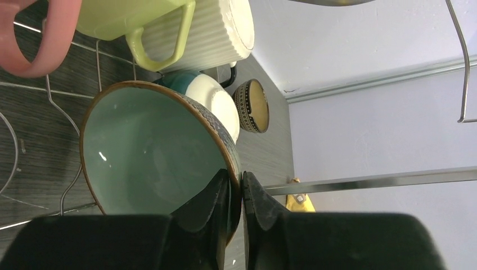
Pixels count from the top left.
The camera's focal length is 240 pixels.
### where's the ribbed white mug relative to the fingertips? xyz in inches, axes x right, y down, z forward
[-0.5, -4.1, 2.5]

